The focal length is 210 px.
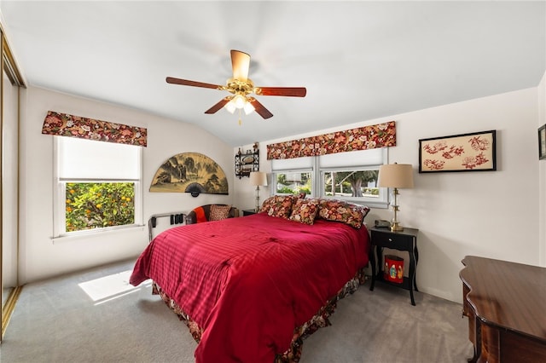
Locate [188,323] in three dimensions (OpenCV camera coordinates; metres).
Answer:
(-0.72, 1.21, 1.80)

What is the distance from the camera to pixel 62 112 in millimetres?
2902

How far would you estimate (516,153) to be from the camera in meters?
2.07

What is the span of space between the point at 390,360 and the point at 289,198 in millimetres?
2167

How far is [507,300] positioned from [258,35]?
2.29 meters

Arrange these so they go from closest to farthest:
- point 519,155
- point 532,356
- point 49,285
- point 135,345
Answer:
point 532,356 → point 135,345 → point 519,155 → point 49,285

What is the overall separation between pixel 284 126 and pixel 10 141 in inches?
138

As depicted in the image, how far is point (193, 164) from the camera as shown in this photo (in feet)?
14.2

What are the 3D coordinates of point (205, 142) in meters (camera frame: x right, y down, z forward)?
(-1.46, -0.83, 4.54)

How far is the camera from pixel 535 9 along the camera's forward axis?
140 cm

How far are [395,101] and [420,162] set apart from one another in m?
0.80

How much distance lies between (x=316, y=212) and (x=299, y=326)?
1.48m

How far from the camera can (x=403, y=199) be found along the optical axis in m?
2.73

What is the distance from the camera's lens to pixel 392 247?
2.40 metres

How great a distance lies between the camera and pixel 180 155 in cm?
412

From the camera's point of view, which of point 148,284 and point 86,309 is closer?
point 86,309

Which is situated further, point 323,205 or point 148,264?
point 323,205

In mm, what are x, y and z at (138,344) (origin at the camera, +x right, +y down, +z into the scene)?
(-1065, 1295, 1673)

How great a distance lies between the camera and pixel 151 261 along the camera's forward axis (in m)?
2.30

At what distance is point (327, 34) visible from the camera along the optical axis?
1750 millimetres

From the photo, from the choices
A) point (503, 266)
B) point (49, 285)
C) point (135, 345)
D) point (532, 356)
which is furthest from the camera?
point (49, 285)

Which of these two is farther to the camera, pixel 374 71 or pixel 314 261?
pixel 374 71

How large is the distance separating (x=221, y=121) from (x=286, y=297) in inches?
132
